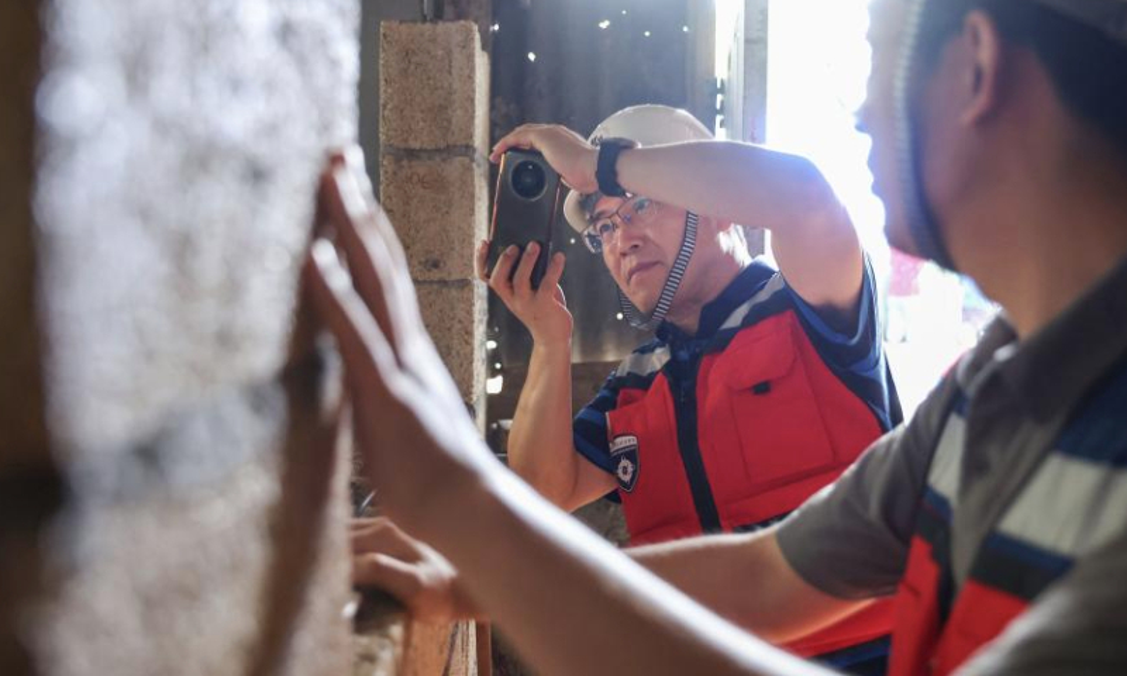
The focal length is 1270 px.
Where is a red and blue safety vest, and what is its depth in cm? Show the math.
Location: (743, 421)
Endpoints: (624, 503), (878, 331)
Size in the image = sqrt((878 - 624)^2 + (503 - 331)^2) = 307 px
Actual size: about 37.9 cm
Distance from the camera = focal length * actual size / size in the image = 1270 * 37.9 / 307 = 156.8 cm
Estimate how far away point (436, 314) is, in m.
1.791
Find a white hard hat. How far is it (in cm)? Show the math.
Location: (643, 134)
Endpoints: (564, 200), (679, 109)
Size in the image = sqrt((679 - 564)^2 + (200 - 109)^2) = 147 px
Actual size: about 22.6 cm
Distance from the camera = focal length * actual size / size in the image = 1270 * 22.6 / 147 = 195.3 cm
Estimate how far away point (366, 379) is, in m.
0.869
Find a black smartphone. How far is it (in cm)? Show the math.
Location: (524, 209)
Endpoints: (527, 151), (533, 288)
Size in the image = sqrt((533 - 527)^2 + (288 - 151)^2) = 137 px
Actual size: about 16.9 cm
Distance from the camera = focal length * actual size / size in the image = 1270 * 16.9 / 137 = 156.7 cm
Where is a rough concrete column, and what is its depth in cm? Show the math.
Location: (440, 179)
Endpoints: (423, 24), (479, 418)
Size in the image = sqrt((479 - 423)^2 + (418 - 24)^2) = 398 px
Actual size: about 55.8 cm
Distance from the camera = focal length * actual size / size in the image = 1270 * 55.8 / 398 = 178.1 cm
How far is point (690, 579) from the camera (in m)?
1.183
